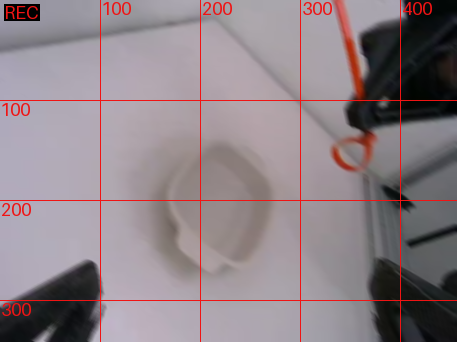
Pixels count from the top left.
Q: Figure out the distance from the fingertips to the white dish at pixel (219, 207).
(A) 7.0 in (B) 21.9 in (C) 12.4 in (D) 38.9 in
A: (C)
